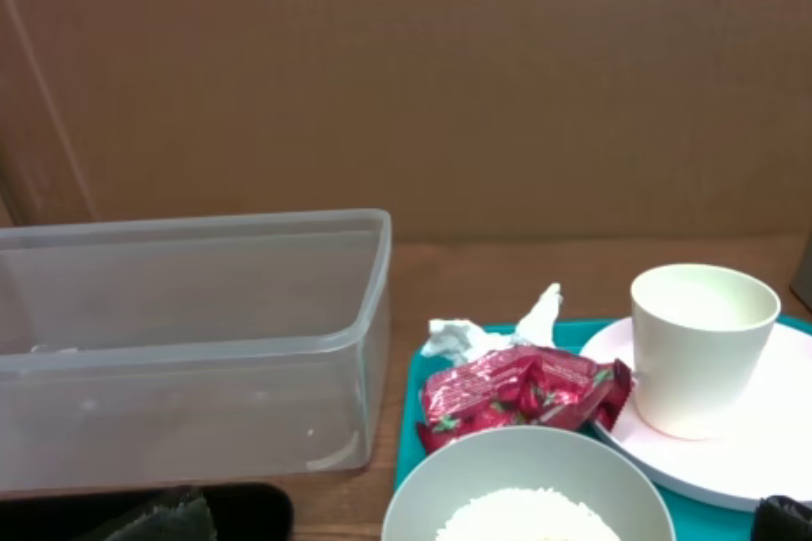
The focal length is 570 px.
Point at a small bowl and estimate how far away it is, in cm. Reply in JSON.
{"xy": [529, 457], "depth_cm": 28.5}
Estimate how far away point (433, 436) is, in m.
0.286
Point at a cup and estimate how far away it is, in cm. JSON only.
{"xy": [704, 307], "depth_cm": 33.6}
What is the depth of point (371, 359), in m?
0.325
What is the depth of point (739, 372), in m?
0.301
